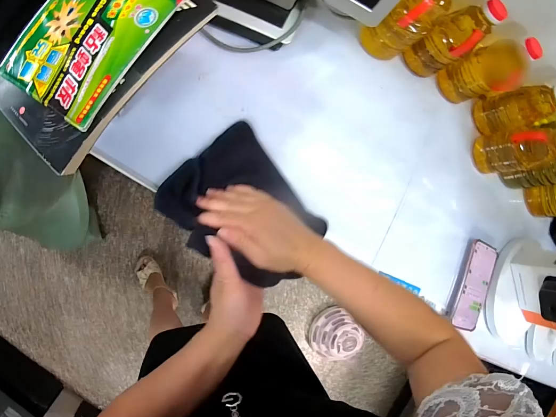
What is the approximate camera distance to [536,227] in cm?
56.5

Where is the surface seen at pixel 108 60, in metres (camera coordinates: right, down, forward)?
(-0.160, -0.138, 0.256)

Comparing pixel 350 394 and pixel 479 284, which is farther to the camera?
pixel 350 394

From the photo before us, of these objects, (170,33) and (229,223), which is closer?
(170,33)

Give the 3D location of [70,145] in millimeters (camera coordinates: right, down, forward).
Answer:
(-193, -57, 257)

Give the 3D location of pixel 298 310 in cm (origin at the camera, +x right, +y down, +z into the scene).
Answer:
(8.5, 41.5, 128.7)

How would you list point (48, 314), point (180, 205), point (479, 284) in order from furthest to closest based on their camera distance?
point (48, 314)
point (479, 284)
point (180, 205)

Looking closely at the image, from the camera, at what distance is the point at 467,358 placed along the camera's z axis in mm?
291

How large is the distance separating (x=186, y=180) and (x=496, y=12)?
0.455 metres

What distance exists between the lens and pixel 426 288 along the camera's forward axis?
1.595 feet

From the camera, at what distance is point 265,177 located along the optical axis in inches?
16.54

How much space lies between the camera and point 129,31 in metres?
0.258

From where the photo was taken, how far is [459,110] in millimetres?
505

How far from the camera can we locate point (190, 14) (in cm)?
28.3

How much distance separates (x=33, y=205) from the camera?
684 mm

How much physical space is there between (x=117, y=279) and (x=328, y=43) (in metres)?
1.106

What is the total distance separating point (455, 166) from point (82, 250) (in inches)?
49.27

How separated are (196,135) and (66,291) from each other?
1105 mm

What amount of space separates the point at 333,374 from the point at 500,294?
3.313 ft

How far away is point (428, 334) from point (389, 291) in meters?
0.068

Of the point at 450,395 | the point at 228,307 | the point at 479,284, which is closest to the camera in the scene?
the point at 450,395

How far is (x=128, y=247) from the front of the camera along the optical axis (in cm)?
115.4

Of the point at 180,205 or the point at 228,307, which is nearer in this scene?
the point at 228,307
